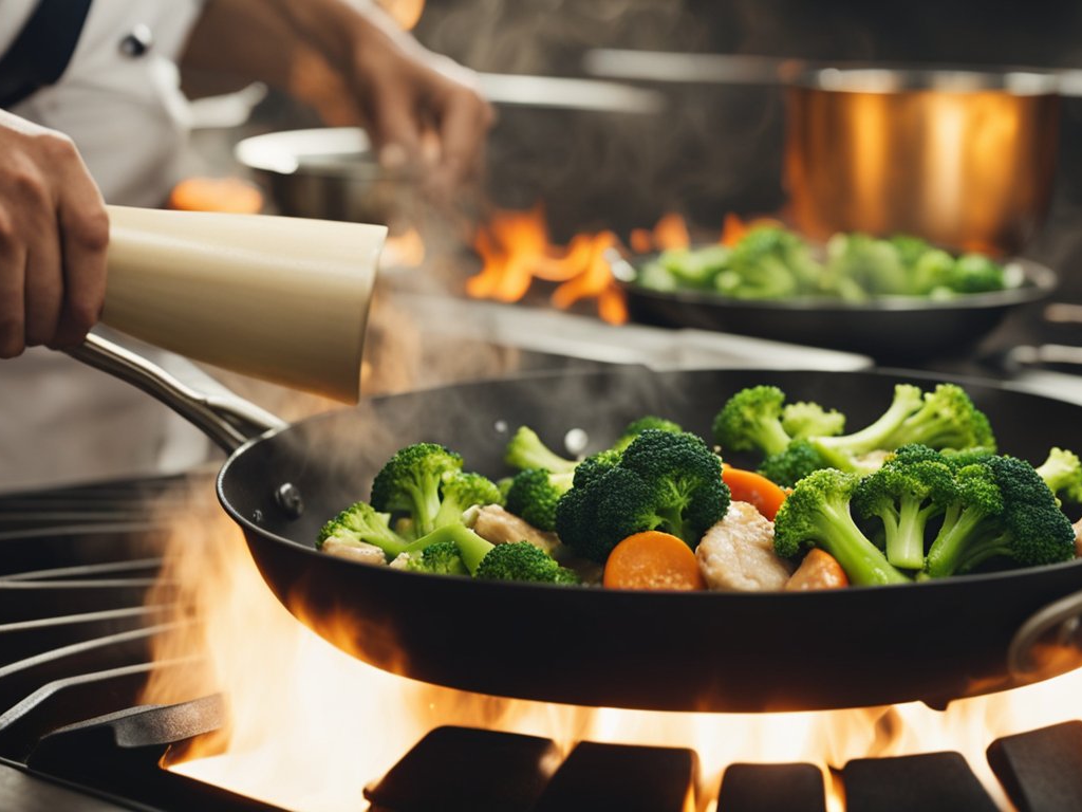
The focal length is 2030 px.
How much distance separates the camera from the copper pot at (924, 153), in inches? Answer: ~45 in.
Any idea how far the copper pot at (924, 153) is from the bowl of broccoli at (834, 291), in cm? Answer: ~11 cm.
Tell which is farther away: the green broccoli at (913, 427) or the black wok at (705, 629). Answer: The green broccoli.
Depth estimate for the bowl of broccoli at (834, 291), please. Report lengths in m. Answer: ~1.10 m.
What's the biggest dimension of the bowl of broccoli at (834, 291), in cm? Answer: ~23 cm.
